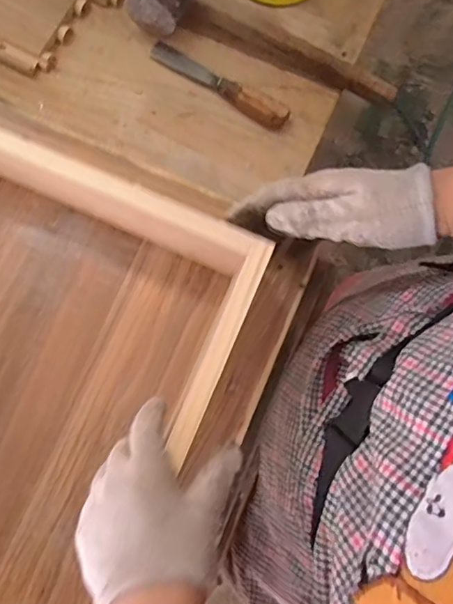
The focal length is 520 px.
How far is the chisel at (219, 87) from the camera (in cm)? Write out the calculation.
Opposite edges: (152, 46), (285, 124)
Physical span ≈ 16.8 cm
Apparent span = √((285 - 152)² + (124 - 46)²) = 154 px
Depth = focal length × physical span / apparent span = 520 × 16.8 / 154 = 56.7 cm
